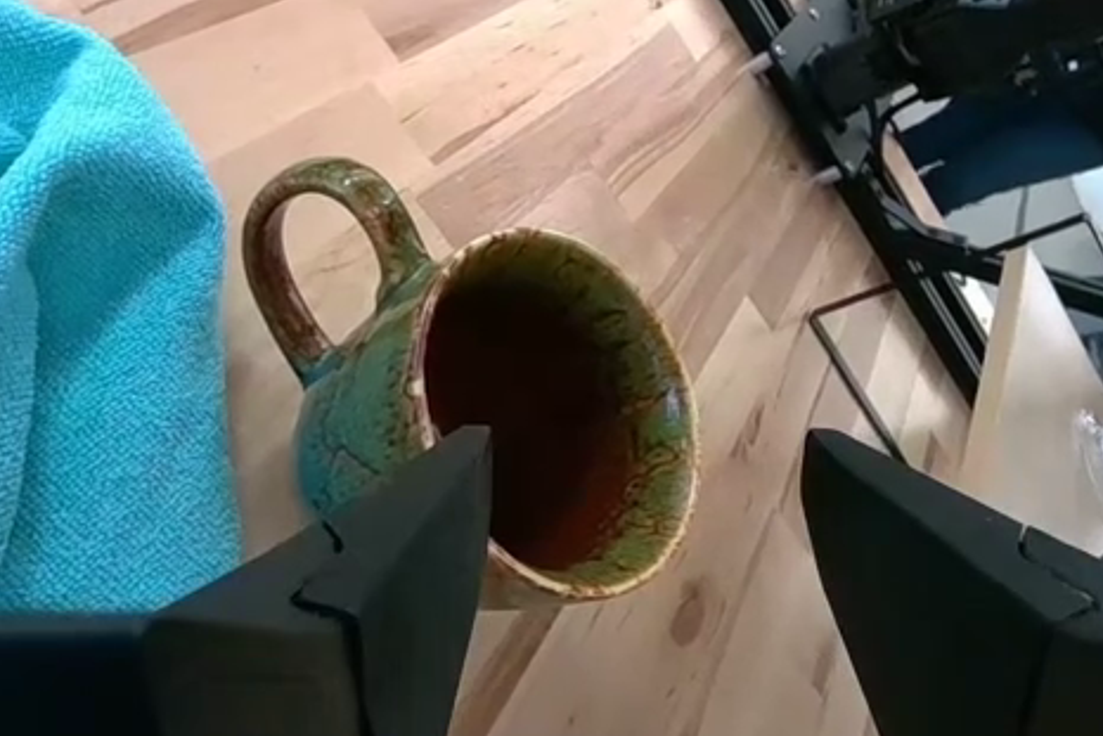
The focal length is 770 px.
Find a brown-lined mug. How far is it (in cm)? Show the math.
Location: (510, 339)
Edge pixels: (271, 330), (697, 482)
Span in the image = √((697 − 271)² + (482 − 330)²) = 452 px
Real span ≈ 14.0 cm
Distance from the camera = focal length × real span ÷ span in the image = 770 × 14.0 ÷ 452 = 23.8 cm
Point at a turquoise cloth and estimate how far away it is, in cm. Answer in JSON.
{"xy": [31, 493], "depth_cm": 19.7}
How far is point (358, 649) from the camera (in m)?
0.062
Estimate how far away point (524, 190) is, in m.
0.386
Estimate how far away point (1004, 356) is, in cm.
36.0
